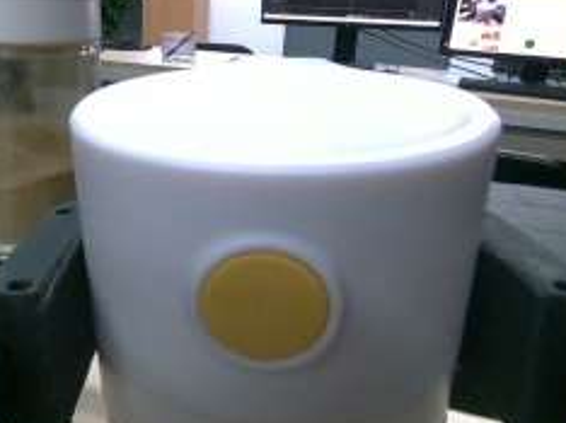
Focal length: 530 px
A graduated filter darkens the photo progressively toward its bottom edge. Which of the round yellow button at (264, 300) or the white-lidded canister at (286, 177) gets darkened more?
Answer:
the round yellow button
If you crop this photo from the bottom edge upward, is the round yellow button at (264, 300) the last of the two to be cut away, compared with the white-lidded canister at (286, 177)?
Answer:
no
